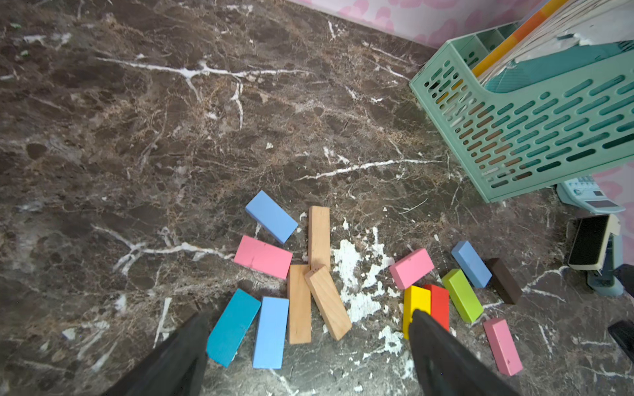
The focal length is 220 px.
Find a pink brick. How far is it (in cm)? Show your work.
Location: (267, 259)
Opposite edges: (238, 248), (289, 267)
Span in the image = √((289 - 238)² + (267 - 248)²) = 54 px
Physical span ≈ 6.0 cm
Depth = focal length × physical span / span in the image = 220 × 6.0 / 54 = 24.4 cm
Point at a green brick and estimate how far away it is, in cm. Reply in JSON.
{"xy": [470, 308], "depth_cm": 30.8}
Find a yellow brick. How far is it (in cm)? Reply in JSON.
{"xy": [417, 294], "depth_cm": 29.0}
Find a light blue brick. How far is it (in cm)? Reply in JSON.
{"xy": [476, 271], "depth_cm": 33.1}
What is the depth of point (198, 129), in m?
0.284
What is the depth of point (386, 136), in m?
0.377
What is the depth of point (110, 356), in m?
0.197
